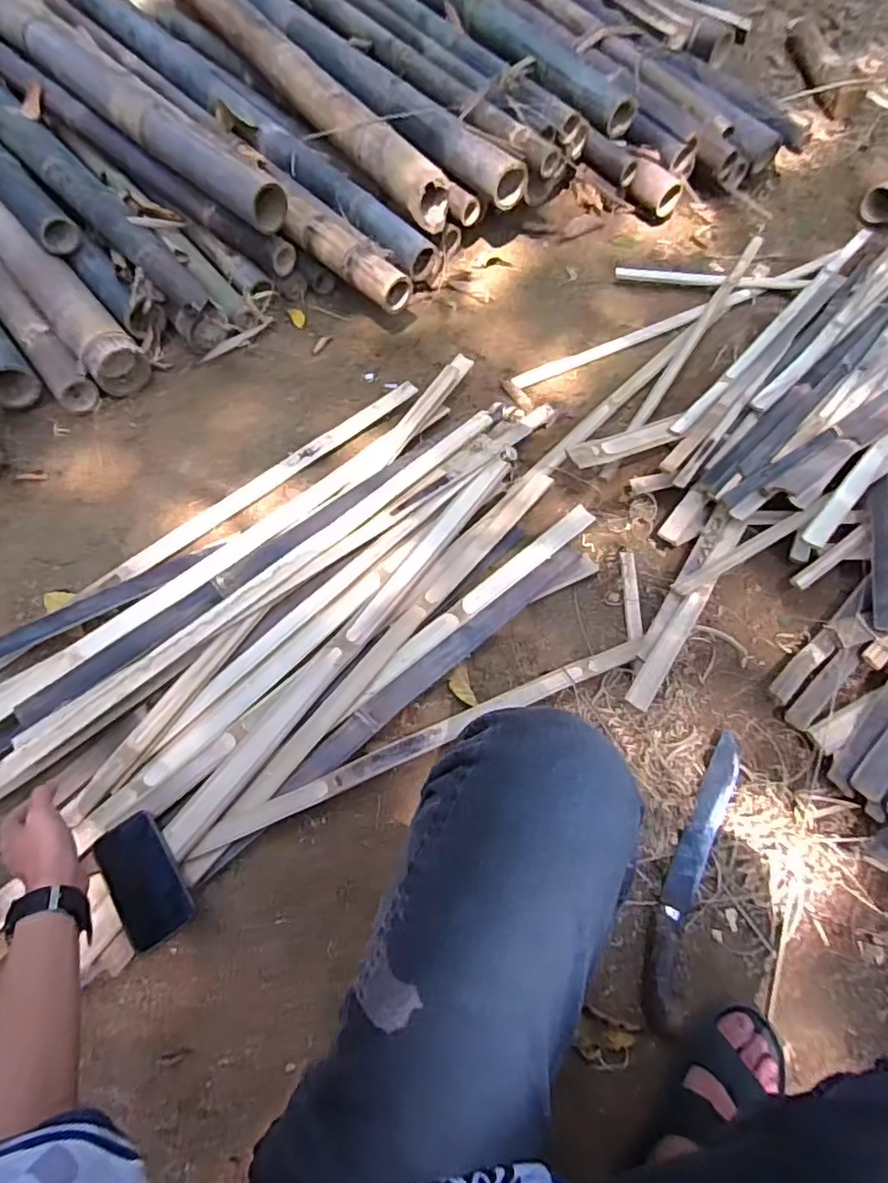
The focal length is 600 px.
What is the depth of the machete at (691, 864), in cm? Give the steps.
Edges: (723, 731), (650, 1024)
Physical size parallel to the image plane ≈ 37.9 cm
Size in pixels = √((723 - 650)² + (1024 - 731)²) = 302 px
Distance from the camera = focal length × physical size / size in pixels = 600 × 37.9 / 302 = 75.3 cm
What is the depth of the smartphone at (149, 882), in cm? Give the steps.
Edges: (119, 823), (168, 938)
Physical size parallel to the image plane ≈ 14.8 cm
Size in pixels = √((168 - 119)² + (938 - 823)²) = 125 px
Distance from the camera = focal length × physical size / size in pixels = 600 × 14.8 / 125 = 71.0 cm
